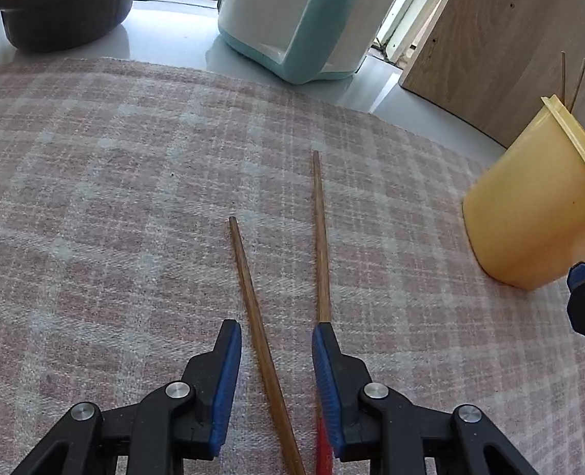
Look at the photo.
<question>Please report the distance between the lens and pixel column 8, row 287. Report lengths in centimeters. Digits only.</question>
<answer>10.7</answer>
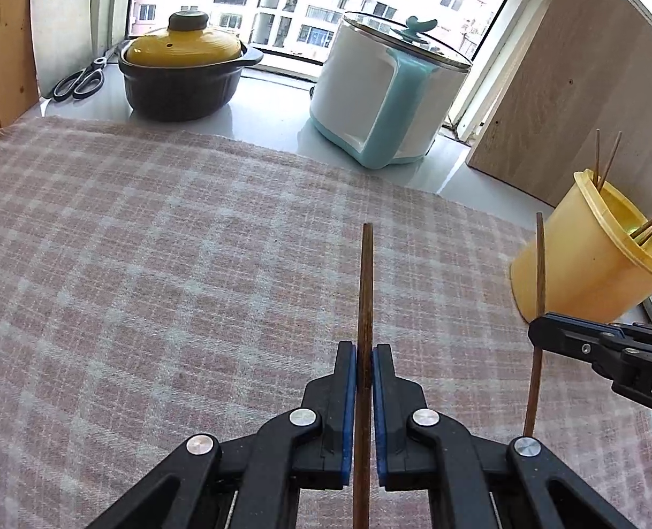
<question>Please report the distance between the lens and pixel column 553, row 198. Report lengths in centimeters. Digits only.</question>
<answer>46.7</answer>
